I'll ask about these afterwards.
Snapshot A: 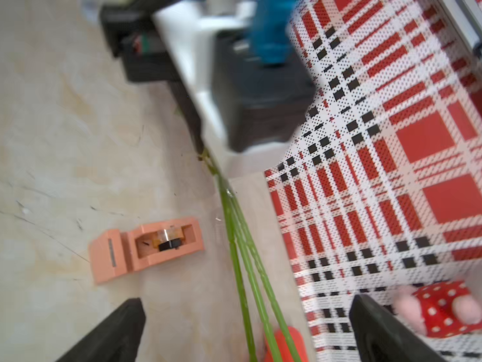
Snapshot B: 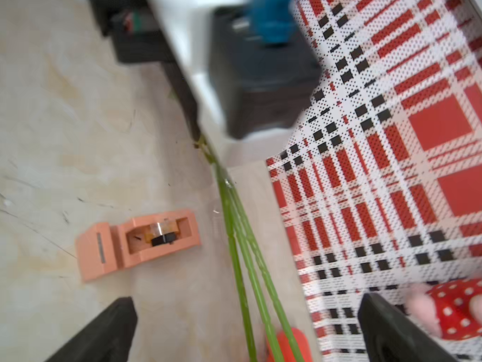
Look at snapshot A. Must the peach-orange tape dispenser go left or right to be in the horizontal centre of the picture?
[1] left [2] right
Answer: [2]
